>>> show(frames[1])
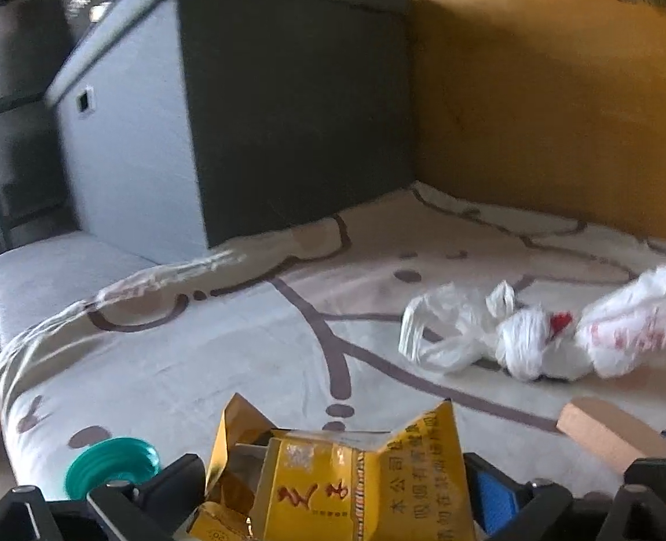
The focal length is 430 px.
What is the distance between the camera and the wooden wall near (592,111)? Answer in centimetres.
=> 44.7
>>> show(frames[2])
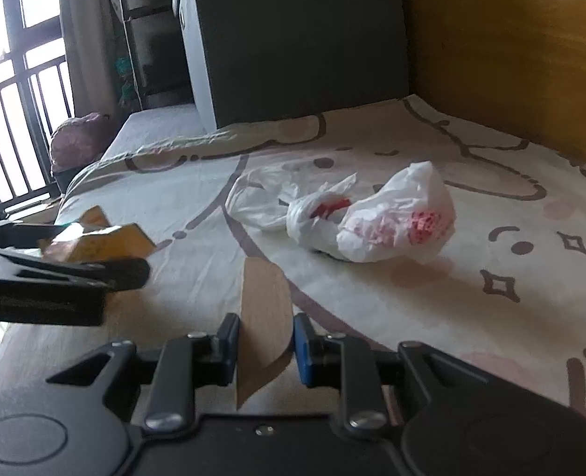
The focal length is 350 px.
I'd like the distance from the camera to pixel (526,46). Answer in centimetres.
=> 32.6
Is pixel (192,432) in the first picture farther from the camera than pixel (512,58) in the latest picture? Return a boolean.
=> False
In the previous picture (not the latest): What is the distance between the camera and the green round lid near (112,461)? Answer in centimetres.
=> 17.3
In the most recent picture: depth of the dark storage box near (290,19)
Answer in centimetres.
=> 44.9
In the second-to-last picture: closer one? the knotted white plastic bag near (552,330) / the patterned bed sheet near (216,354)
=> knotted white plastic bag
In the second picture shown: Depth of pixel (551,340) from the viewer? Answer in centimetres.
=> 15.3
